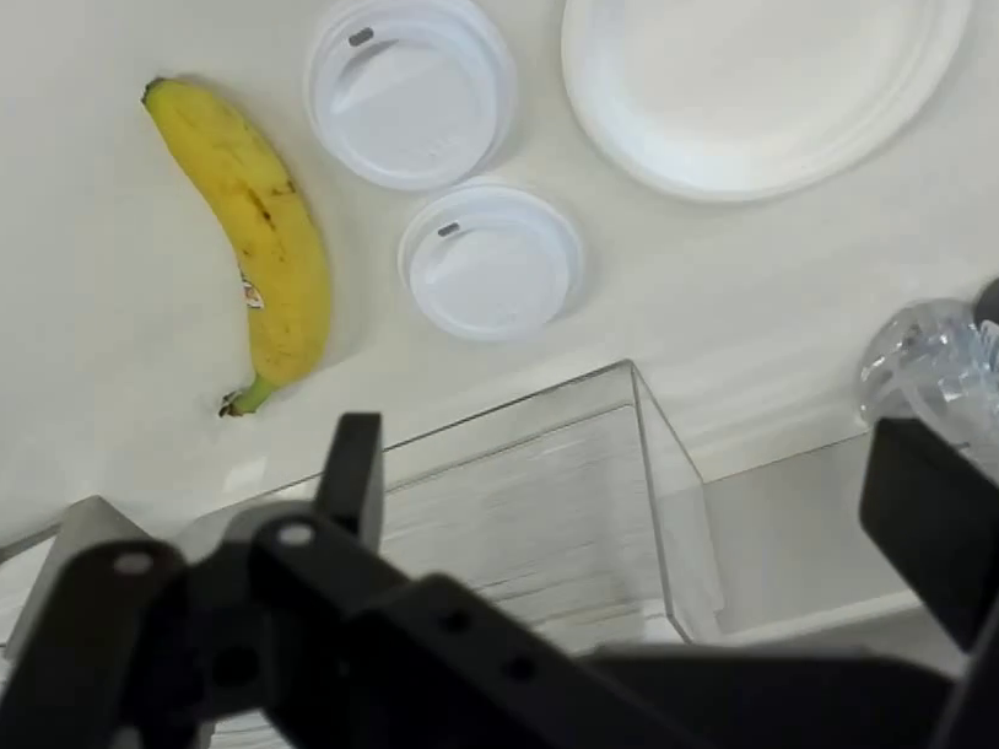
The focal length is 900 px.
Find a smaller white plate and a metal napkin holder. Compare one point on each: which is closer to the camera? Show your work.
Smaller white plate: at (761, 43), depth ~ 35.5 cm
Metal napkin holder: at (20, 585), depth ~ 54.3 cm
Comparison: 35.5 < 54.3
Closer: smaller white plate
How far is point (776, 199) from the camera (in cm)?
40.4
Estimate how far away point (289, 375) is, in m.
0.456
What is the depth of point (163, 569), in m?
0.105
